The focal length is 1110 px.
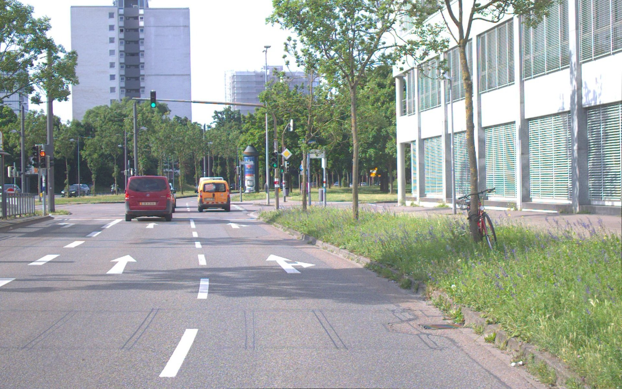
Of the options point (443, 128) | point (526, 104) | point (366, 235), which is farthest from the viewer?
point (443, 128)

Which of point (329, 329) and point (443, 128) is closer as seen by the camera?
point (329, 329)

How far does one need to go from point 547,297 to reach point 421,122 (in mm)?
44532

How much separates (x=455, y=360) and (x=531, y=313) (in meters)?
1.58

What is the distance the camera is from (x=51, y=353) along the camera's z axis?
10054 millimetres

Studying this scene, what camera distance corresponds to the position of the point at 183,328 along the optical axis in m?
11.8

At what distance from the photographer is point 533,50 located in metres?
36.9

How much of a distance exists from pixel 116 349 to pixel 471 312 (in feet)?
14.2

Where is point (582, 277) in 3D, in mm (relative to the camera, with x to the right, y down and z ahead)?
(3183, 1001, 12910)

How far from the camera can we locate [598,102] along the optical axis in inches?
1226

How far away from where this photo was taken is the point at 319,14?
105ft

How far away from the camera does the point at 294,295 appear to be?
15.3 metres

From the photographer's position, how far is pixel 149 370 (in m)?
9.22

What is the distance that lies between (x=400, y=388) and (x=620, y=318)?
2077mm

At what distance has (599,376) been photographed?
7.92m

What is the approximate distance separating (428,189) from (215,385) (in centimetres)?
4508

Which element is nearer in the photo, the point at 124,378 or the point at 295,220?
the point at 124,378

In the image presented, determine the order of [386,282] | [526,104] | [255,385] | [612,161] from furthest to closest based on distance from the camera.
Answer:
[526,104] → [612,161] → [386,282] → [255,385]

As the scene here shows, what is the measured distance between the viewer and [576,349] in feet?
28.8

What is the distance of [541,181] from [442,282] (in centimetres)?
2260

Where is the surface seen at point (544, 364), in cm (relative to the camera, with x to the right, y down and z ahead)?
(195, 143, 919)

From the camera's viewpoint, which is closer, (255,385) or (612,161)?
(255,385)

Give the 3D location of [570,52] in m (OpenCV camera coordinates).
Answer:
(7.81, -4.11, 33.16)
